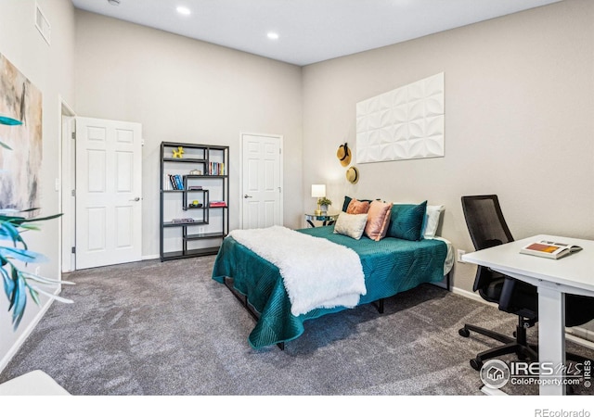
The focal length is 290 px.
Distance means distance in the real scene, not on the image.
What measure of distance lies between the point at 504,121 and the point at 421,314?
2006 mm

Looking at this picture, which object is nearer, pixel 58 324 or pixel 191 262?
pixel 58 324

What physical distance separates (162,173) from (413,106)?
3569mm

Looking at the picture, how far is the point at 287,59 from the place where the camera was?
17.2 ft

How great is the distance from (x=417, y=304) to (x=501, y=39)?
2711 millimetres

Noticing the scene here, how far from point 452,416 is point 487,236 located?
5.27 ft

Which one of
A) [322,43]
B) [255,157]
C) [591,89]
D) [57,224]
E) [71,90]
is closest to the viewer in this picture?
[591,89]

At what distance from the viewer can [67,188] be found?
3.72 metres

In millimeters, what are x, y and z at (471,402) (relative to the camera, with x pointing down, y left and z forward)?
(601, -538, 897)

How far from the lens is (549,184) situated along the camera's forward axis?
2516mm

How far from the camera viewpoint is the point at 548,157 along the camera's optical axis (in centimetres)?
252

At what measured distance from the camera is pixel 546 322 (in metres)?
1.42

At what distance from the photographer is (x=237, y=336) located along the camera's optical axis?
2215 millimetres

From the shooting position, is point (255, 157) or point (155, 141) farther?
point (255, 157)

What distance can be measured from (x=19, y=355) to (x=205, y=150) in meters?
3.38

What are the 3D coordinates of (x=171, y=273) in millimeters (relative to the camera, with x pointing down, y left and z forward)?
(836, 1607, 3707)

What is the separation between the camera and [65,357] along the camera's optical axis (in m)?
1.94

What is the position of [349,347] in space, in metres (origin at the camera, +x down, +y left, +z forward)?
(1.00, -0.38, 2.09)

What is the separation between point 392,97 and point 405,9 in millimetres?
962

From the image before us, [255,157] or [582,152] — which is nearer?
[582,152]

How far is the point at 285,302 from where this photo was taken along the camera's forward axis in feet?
6.63

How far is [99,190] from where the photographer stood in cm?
399

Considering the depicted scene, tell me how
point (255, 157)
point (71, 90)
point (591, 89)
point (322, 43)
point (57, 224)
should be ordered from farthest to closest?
point (255, 157) > point (322, 43) > point (71, 90) > point (57, 224) > point (591, 89)
